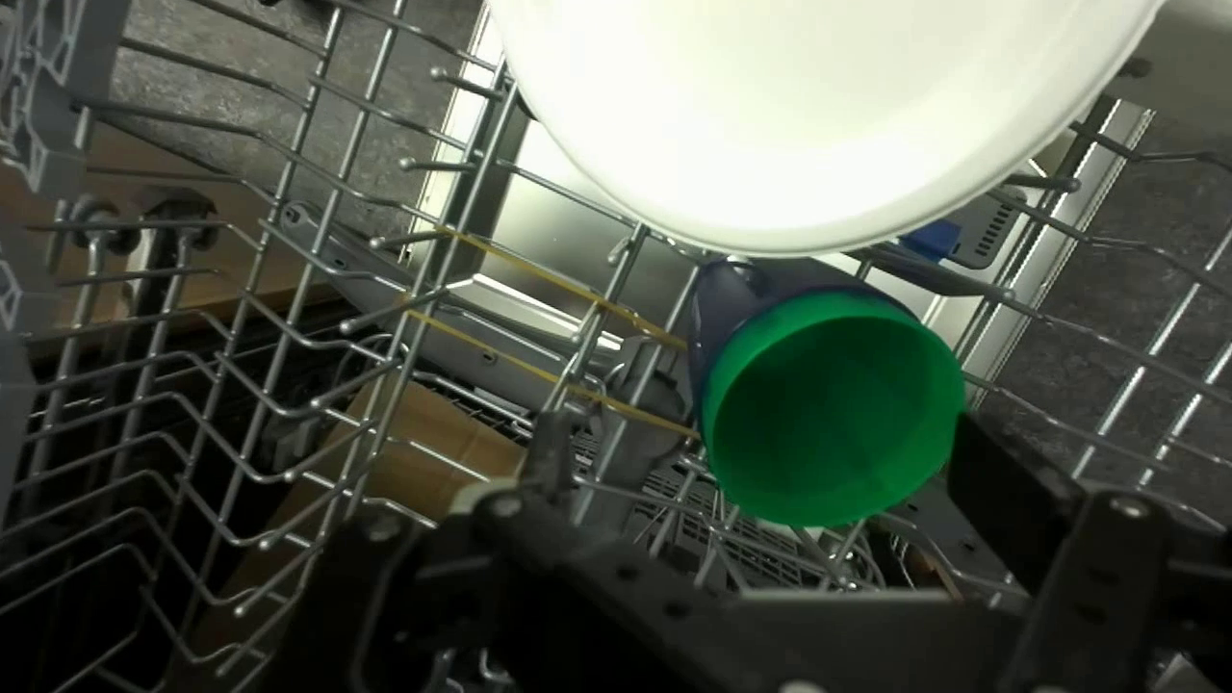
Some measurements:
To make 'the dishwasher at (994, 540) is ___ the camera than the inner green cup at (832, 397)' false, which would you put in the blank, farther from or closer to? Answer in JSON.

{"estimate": "farther from"}

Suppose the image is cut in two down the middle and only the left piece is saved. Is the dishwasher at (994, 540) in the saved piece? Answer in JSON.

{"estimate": "no"}

